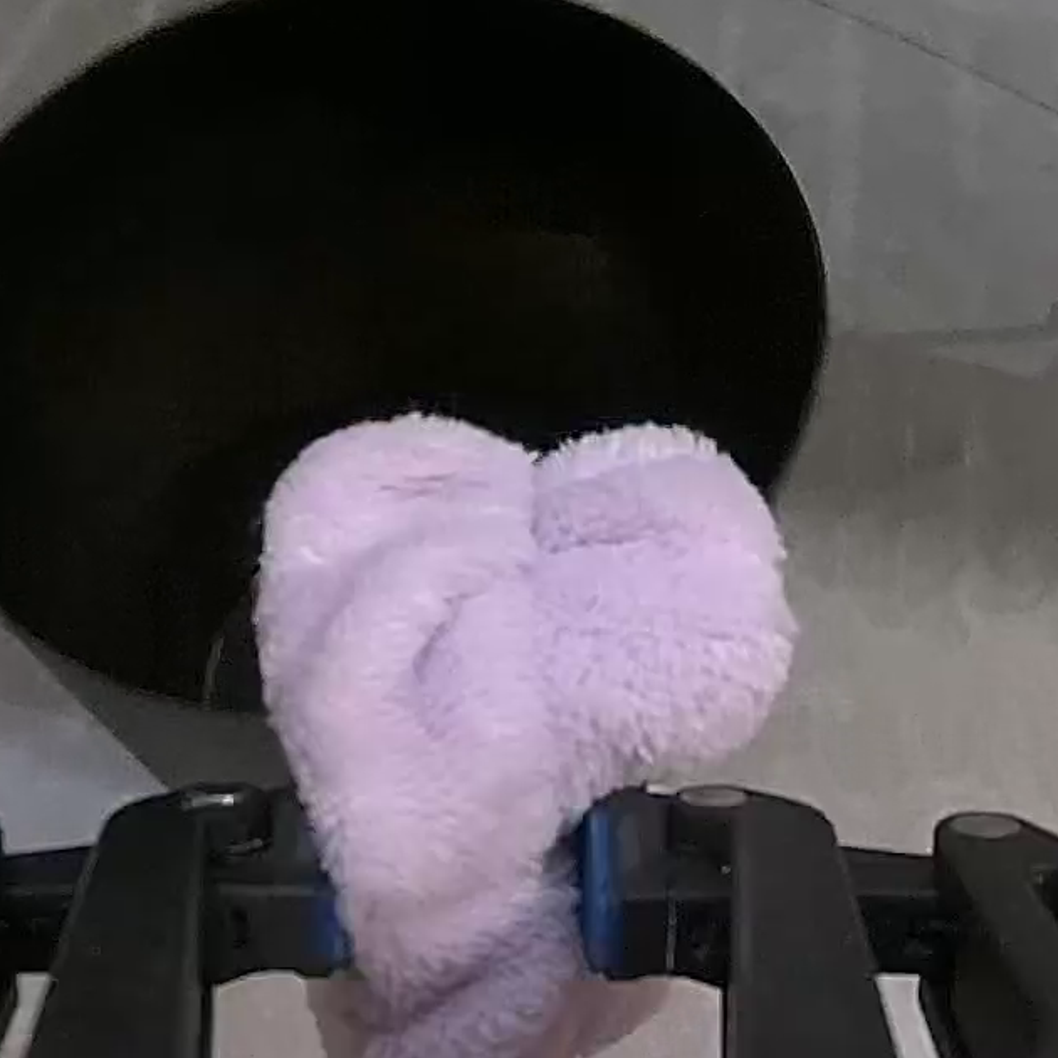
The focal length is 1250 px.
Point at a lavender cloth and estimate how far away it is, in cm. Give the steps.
Location: (494, 632)
Endpoints: (286, 748), (739, 748)
Size in the image = 739 - 286 = 453 px
True size ≈ 4.2 cm
Depth = focal length · true size / size in the image = 1250 · 4.2 / 453 = 11.6 cm
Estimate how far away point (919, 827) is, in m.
0.474
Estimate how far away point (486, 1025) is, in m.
0.105
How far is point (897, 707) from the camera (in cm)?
50.2
